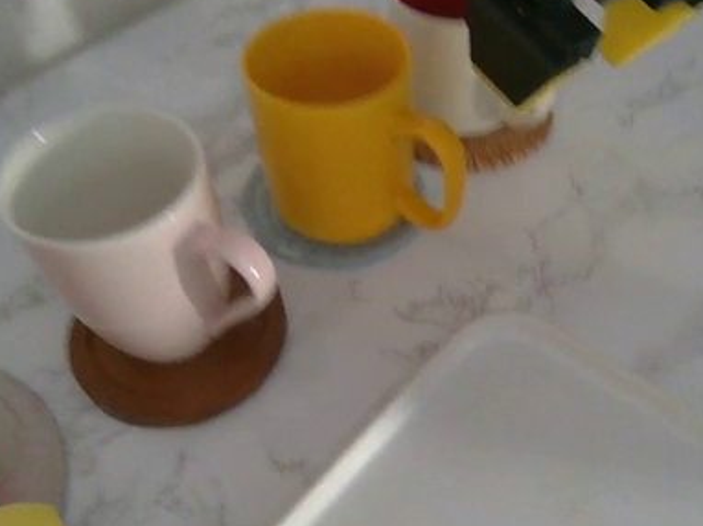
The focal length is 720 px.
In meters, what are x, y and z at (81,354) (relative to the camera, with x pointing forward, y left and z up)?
(0.369, 0.133, -0.046)

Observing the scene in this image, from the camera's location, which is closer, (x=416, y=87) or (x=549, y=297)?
(x=549, y=297)

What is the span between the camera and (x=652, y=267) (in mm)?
386

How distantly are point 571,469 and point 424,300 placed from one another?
0.392 ft

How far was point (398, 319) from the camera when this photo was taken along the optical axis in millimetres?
378

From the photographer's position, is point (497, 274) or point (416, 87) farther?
point (416, 87)

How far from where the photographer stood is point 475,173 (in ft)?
1.456

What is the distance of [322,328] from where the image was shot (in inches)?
14.90

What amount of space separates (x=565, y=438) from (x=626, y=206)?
16.2cm

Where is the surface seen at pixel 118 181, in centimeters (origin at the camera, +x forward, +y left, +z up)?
(33.7, 10.3, 3.6)

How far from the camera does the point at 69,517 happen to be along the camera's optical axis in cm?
32.3

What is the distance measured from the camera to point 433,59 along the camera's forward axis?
16.09 inches

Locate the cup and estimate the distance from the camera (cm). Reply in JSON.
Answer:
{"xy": [446, 22], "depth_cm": 39.2}

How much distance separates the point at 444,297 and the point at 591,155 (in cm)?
14.7

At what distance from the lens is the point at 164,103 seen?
508mm

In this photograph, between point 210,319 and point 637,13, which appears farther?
point 637,13

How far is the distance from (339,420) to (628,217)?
20.8 cm

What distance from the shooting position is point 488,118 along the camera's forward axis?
0.440 metres
